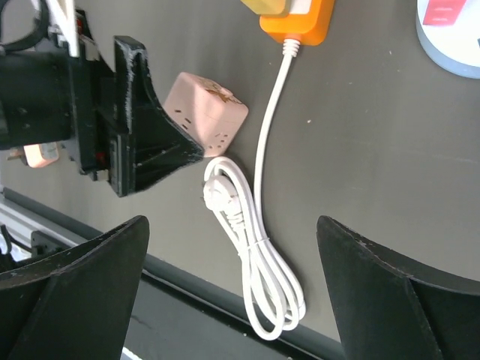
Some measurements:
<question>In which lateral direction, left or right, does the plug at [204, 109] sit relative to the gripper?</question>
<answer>left</answer>
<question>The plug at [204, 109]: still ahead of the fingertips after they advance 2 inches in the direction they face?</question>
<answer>Yes.</answer>
